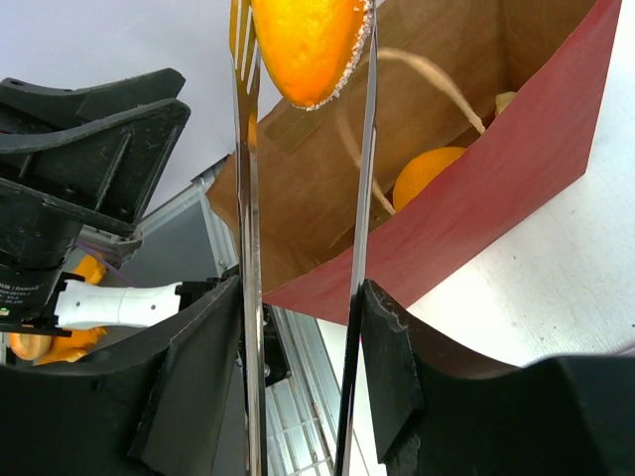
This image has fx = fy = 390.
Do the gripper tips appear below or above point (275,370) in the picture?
Above
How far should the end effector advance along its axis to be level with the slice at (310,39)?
Roughly 8.3 cm
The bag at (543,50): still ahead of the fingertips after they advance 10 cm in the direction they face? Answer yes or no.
Yes
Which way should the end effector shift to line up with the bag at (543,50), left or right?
Right
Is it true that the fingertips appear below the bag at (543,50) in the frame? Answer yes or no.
Yes
